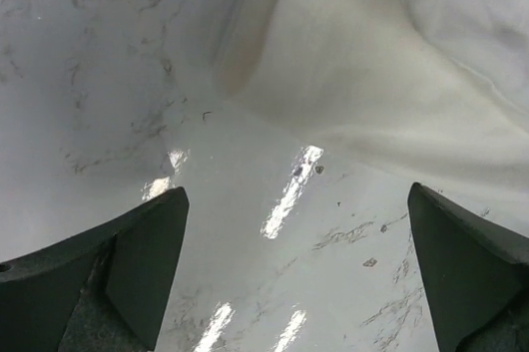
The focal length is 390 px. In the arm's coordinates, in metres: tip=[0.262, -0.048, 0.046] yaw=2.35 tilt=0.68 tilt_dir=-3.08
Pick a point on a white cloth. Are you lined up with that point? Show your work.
White cloth: at (326, 57)
Going straight down, the gripper lands at: (259, 162)
Offset right in the picture ≈ 0.033 m
Offset up in the picture ≈ 0.045 m
Picture right, in the arm's axes = (cos(yaw), sin(yaw)) = (cos(2.35), sin(2.35)) = (-0.703, 0.711)
Picture up, in the arm's axes = (-sin(yaw), cos(yaw)) = (-0.711, -0.703)
Move = offset right × picture right + offset up × picture up = 0.033 × (-0.703, 0.711) + 0.045 × (-0.711, -0.703) = (-0.055, -0.008) m
Target = tip + move = (0.262, -0.048) + (-0.055, -0.008) = (0.207, -0.056) m
Distance to move = √((-0.055)² + (-0.008)²) = 0.056 m
Lined up (within 0.02 m)? 0.056 ≥ 0.02, so no
